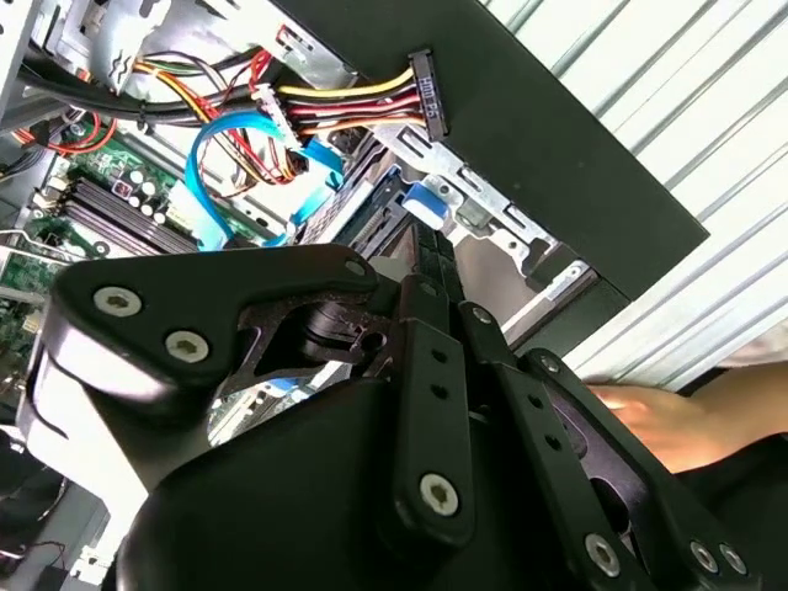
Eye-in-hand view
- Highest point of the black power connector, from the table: 7.3 in
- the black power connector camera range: 5.1 in
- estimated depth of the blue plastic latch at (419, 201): 6.9 in
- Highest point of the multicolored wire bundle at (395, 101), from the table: 7.1 in
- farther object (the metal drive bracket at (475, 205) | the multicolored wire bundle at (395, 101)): the metal drive bracket
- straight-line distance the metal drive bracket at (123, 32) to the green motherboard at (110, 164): 4.1 in
